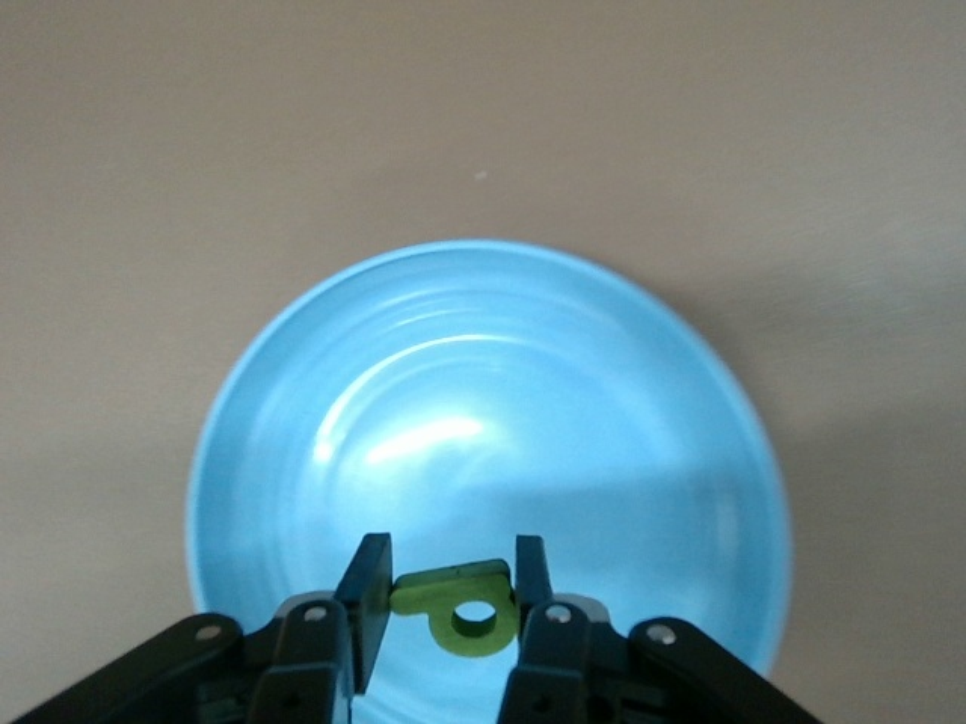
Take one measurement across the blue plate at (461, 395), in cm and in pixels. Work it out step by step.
Real size ≈ 18.7 cm
Opposite edges: (208, 422), (776, 467)
Size in pixels = sqrt((776 - 208)^2 + (467 - 422)^2) = 570 px
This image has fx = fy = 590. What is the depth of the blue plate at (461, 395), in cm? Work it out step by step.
Distance from the camera = focal length * real size / size in pixels = 590 * 18.7 / 570 = 19.4 cm
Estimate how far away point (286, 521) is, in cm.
21.3
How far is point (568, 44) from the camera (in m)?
0.21
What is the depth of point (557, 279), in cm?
18.9
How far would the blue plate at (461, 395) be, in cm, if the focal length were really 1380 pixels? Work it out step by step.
Distance from the camera = focal length * real size / size in pixels = 1380 * 18.7 / 570 = 45.3 cm
